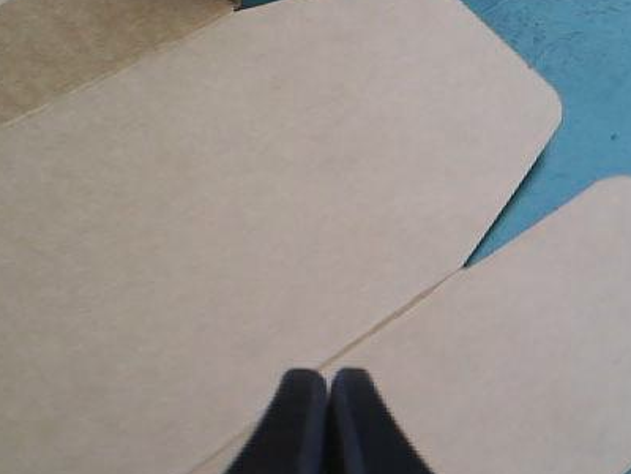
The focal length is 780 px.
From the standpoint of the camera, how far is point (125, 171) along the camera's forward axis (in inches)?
13.86

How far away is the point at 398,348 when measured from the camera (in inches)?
12.57

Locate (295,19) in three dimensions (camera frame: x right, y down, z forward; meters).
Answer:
(-0.011, -0.116, 0.413)

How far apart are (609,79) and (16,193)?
30.1cm

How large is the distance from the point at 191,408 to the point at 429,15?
25.2cm

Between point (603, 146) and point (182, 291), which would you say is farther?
point (603, 146)

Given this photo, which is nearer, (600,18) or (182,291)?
(182,291)

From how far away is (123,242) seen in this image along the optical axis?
33.3 cm

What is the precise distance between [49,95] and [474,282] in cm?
21.5

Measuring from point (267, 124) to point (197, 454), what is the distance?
160 mm

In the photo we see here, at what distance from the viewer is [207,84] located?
383 mm

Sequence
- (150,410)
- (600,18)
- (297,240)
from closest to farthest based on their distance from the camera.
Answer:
(150,410) → (297,240) → (600,18)

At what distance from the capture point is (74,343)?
0.308m

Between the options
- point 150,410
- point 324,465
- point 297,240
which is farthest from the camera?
point 297,240

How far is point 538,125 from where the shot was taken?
0.392m

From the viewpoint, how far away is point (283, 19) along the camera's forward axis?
1.351ft

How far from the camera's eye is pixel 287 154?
14.40 inches

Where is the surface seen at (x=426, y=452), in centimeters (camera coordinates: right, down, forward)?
(4.2, 8.2, 29.8)

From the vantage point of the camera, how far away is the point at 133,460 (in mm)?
288

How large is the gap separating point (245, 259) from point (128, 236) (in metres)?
0.051

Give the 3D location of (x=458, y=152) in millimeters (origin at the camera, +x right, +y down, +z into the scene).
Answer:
(69, -41, 377)

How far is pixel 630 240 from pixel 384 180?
11.5cm

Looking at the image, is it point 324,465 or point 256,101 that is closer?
point 324,465
